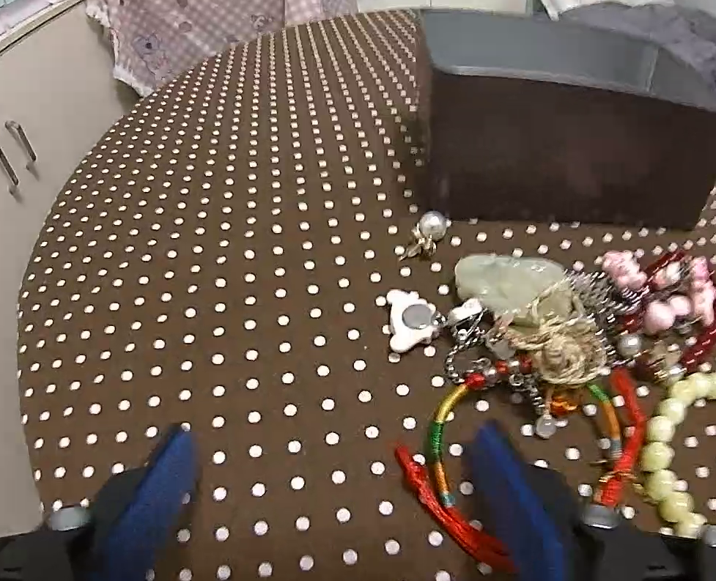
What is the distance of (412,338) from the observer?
14.1 cm

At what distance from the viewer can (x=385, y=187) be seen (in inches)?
7.93

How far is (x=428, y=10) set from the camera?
202 mm

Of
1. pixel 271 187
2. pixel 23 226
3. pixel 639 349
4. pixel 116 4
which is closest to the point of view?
pixel 639 349

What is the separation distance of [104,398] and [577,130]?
20.1 centimetres

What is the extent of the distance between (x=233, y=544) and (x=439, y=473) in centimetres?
5.9

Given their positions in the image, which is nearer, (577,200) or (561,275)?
(561,275)

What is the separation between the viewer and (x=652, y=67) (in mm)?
181

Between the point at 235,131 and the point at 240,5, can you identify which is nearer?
the point at 235,131

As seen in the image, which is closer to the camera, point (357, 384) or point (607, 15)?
point (357, 384)

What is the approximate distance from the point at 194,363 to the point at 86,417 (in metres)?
0.044

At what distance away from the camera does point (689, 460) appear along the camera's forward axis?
0.108 metres

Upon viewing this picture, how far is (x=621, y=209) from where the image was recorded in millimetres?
181

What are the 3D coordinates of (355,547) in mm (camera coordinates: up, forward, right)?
(-66, 104, 0)

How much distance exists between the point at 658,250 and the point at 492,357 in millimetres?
107

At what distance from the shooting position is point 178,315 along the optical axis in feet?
0.515

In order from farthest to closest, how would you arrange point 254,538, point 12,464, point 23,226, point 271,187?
point 23,226 > point 12,464 > point 271,187 > point 254,538

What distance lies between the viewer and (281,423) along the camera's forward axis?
0.129 meters

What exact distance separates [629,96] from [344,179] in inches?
5.19

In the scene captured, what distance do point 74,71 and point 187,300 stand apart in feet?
2.914

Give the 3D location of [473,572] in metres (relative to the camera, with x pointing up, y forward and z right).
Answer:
(-0.071, 0.097, 0.031)

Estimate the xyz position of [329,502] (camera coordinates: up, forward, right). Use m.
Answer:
(-0.057, 0.112, -0.007)

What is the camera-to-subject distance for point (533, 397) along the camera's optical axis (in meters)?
0.125
